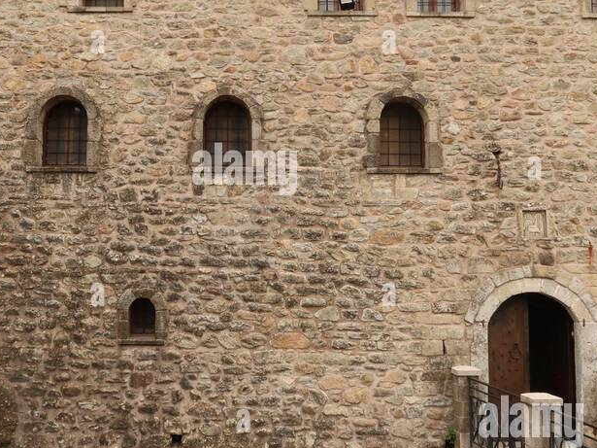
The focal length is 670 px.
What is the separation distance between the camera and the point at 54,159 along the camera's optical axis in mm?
10447

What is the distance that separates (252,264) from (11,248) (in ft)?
12.3

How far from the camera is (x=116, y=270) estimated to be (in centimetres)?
1007

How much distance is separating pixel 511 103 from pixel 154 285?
627cm

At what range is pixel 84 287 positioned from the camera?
394 inches

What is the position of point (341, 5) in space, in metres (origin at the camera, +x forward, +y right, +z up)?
(10.86, 0.67, 3.55)

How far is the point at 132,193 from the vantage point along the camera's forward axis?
33.5ft

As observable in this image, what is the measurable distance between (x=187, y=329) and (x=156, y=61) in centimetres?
425

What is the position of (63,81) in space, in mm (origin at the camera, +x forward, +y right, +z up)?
(10290, -3743, 2270)

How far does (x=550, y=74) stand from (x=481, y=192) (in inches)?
87.0

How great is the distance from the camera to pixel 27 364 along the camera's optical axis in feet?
32.4

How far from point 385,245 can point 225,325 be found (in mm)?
2756

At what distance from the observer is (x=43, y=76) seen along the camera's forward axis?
10.3 metres

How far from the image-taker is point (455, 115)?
10.7 metres

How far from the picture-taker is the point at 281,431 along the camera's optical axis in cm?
1006

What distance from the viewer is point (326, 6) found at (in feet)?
35.8

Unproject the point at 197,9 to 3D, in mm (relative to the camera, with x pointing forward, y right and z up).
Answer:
(10519, -1629, 3437)

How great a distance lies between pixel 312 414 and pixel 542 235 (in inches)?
177
